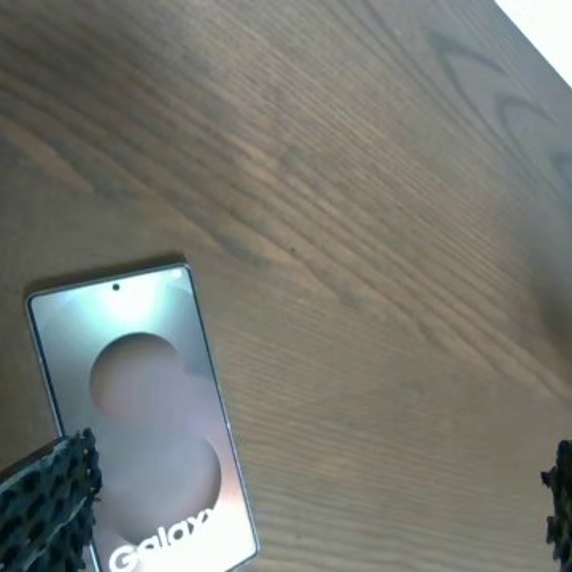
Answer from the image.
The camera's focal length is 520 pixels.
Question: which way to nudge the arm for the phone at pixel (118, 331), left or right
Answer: Left

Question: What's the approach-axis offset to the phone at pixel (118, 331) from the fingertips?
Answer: 14.0 cm

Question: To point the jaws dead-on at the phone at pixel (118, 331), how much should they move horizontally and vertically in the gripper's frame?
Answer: Left 10.3 cm / down 5.5 cm

